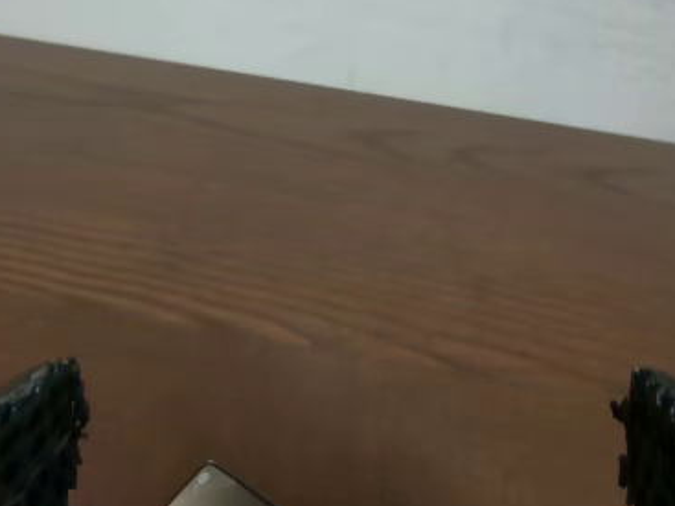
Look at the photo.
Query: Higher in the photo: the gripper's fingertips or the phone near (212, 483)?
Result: the gripper's fingertips
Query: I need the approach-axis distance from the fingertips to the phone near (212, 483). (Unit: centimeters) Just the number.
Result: 9.4
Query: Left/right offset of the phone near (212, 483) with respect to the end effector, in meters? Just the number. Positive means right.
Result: -0.063
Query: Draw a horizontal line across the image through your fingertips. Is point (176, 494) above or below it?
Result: below
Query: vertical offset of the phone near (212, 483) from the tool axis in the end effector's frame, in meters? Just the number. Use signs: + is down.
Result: 0.142
